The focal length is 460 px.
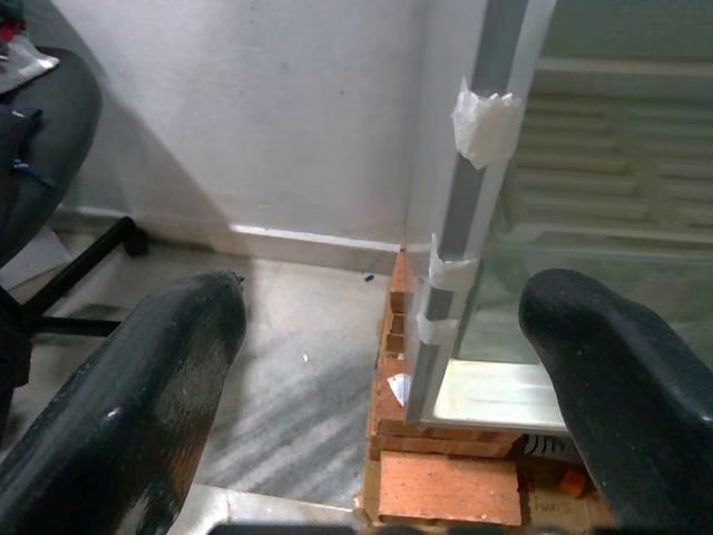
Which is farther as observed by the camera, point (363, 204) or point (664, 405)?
point (363, 204)

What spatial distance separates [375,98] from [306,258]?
40.2 cm

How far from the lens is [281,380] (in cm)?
85.5

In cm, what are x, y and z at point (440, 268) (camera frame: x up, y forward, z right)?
(-0.1, 34.4, 6.3)

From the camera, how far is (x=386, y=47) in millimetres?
668

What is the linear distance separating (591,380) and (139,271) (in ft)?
3.50

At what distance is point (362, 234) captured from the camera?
37.09 inches

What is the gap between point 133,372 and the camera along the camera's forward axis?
6.1cm

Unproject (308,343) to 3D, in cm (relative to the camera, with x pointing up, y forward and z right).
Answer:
(-15.4, 90.4, -10.1)

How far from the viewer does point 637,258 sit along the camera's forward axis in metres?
0.43

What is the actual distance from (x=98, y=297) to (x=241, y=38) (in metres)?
0.62

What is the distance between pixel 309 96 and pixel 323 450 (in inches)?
23.75

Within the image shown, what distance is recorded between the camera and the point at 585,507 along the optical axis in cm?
70.5

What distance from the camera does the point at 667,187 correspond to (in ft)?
1.51

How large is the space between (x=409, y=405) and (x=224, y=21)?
24.29 inches

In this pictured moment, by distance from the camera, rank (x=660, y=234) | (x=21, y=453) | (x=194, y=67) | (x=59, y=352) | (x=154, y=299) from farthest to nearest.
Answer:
(x=59, y=352) → (x=194, y=67) → (x=660, y=234) → (x=154, y=299) → (x=21, y=453)

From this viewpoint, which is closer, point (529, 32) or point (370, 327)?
point (529, 32)

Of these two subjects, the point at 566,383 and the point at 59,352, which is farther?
the point at 59,352

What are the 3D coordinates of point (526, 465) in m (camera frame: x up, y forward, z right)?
(-0.328, 0.740, 0.279)

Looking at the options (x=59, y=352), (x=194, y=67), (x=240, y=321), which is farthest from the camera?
(x=59, y=352)

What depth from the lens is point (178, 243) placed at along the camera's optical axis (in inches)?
41.13

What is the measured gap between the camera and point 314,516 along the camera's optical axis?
0.71 meters

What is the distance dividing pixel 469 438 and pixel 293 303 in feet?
1.53
